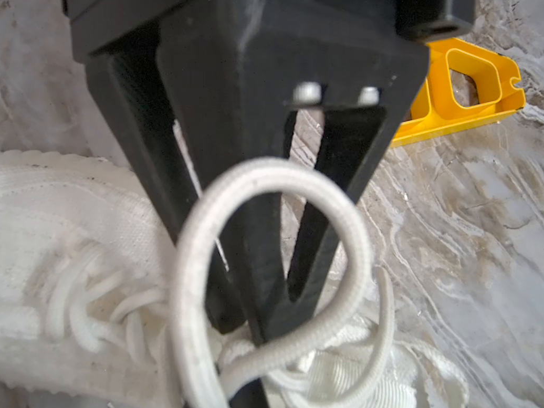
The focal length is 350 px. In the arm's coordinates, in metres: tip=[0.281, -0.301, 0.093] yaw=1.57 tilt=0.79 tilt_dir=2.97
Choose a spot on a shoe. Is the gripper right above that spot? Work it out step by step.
Shoe: at (13, 252)
Spot straight below the gripper: (199, 345)
Offset right in the picture ≈ -0.074 m
Offset up in the picture ≈ 0.036 m
Picture right, in the arm's axes = (cos(yaw), sin(yaw)) = (cos(1.57), sin(1.57)) = (0.001, 1.000)
Picture up, in the arm's axes = (-sin(yaw), cos(yaw)) = (-1.000, 0.001)
Move = offset right × picture right + offset up × picture up = -0.074 × (0.001, 1.000) + 0.036 × (-1.000, 0.001) = (-0.036, -0.074) m
Goal = tip + move = (0.281, -0.301) + (-0.036, -0.074) = (0.245, -0.375) m
Length of the move = √((-0.036)² + (-0.074)²) = 0.082 m
Lined up (within 0.02 m)? 0.082 ≥ 0.02, so no
